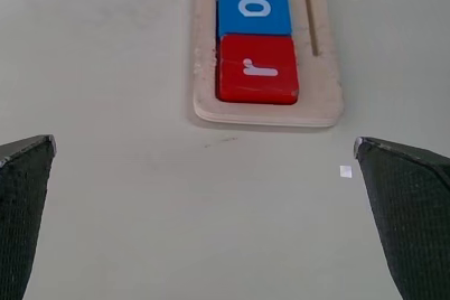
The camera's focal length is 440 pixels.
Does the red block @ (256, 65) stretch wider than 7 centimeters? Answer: No.
